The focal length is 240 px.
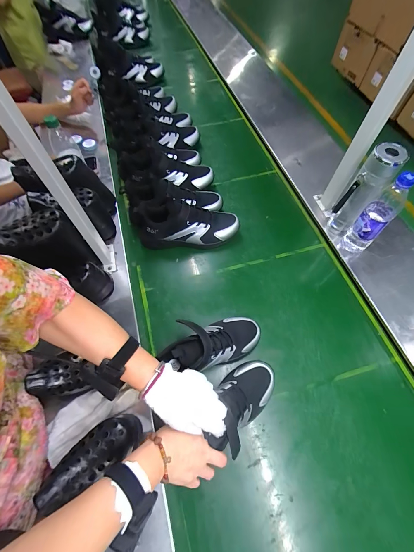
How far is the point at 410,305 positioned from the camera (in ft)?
2.030

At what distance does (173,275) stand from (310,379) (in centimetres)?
42.3

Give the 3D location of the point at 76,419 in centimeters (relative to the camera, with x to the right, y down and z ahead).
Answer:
(-25.3, 28.0, 47.2)

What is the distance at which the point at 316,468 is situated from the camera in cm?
47.6

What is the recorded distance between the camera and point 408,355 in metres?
0.567

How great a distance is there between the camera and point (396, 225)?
0.725 m

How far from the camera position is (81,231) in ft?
1.741

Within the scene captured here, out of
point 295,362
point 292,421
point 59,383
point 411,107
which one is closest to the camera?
point 59,383

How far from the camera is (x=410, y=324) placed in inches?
23.60

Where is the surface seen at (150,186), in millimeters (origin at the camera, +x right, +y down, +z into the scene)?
(-158, -252, 681)

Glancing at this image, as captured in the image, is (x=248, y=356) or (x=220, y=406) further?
(x=248, y=356)

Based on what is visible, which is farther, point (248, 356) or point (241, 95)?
point (241, 95)

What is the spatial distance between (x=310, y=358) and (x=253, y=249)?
0.332 metres

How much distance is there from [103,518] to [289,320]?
20.11 inches

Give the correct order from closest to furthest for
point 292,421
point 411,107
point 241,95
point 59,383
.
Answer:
point 59,383
point 292,421
point 241,95
point 411,107

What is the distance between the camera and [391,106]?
1.682ft

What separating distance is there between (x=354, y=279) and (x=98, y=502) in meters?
0.687

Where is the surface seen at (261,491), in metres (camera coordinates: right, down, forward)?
(0.103, 0.408, 0.461)

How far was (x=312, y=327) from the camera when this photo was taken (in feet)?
2.009

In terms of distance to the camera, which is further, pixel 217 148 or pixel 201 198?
pixel 217 148

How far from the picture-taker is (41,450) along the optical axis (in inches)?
15.27

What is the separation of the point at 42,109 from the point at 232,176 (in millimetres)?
743

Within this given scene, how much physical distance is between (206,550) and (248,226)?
732mm
